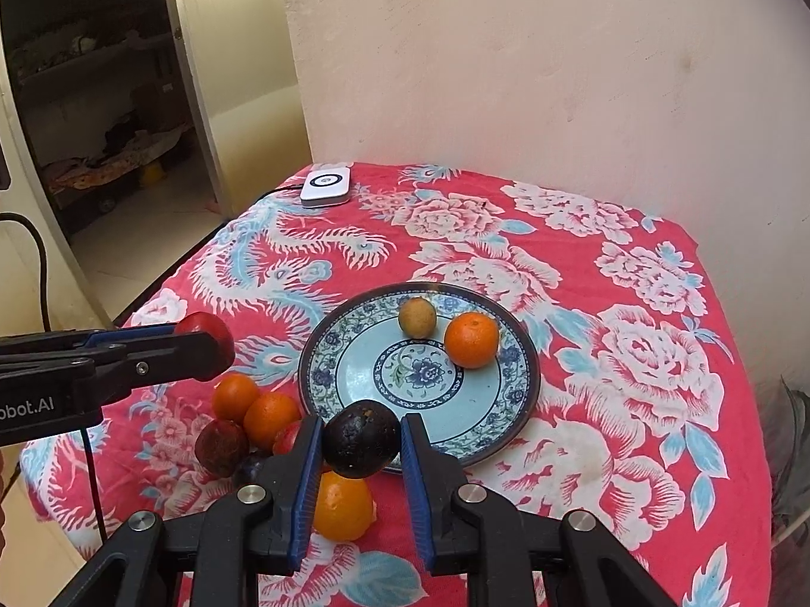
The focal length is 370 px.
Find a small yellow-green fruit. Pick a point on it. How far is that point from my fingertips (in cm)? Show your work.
Where the fingertips would meet: pixel (367, 431), depth: about 12.9 cm
Small yellow-green fruit: pixel (417, 318), depth: about 23.7 cm
Forward = object depth - fingertip depth = 23.7 - 12.9 = 10.8 cm
Right of the fingertips: about 3.3 cm
Down from the fingertips: about -4.5 cm
Total distance = sqrt(forward^2 + right^2 + down^2) = sqrt(10.8^2 + 3.3^2 + (-4.5)^2) = 12.2 cm
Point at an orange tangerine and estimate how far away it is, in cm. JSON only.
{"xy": [472, 340], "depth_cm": 20.9}
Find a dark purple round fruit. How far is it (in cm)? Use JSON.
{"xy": [362, 440], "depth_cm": 11.1}
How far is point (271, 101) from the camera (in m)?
1.489
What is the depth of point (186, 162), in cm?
262.9
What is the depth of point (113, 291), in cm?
139.8
